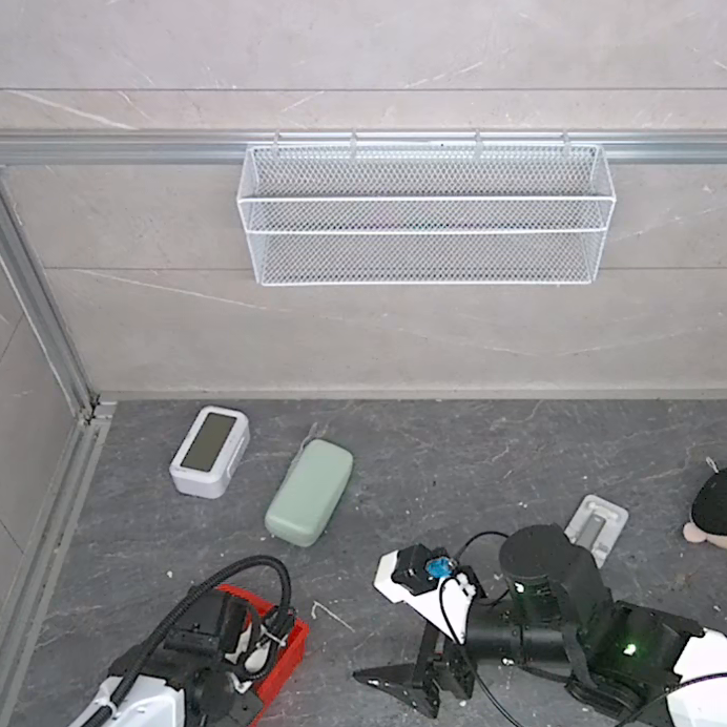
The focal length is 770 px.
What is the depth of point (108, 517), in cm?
108.7
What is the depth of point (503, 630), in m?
0.635
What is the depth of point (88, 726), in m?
0.540
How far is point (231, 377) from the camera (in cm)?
126.0
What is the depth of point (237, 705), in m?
0.800
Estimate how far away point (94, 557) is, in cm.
105.1
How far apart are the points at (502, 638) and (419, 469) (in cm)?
53.4
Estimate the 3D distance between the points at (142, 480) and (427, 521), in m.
0.426
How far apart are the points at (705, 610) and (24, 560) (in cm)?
94.9
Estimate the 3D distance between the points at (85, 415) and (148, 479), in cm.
22.5
